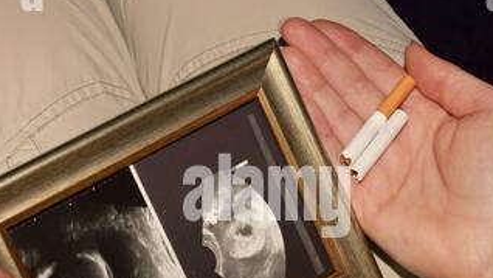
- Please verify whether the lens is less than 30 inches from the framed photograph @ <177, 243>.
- yes
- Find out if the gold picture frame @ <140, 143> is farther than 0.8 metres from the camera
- no
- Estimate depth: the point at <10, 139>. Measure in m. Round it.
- 0.52 metres
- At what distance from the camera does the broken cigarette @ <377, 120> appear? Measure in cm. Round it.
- 54 centimetres
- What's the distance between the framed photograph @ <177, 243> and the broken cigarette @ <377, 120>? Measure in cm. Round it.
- 12 centimetres
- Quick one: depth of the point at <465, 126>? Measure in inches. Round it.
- 21 inches
